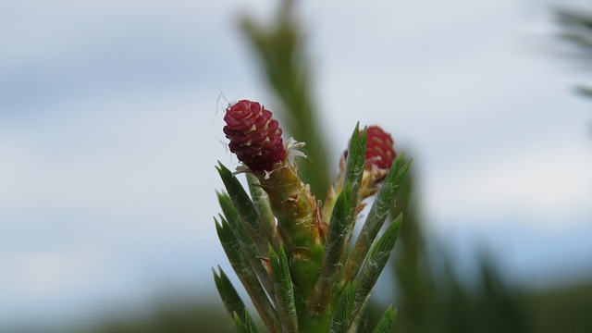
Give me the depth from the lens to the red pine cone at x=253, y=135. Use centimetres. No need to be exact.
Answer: 11 cm
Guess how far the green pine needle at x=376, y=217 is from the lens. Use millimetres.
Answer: 111 mm
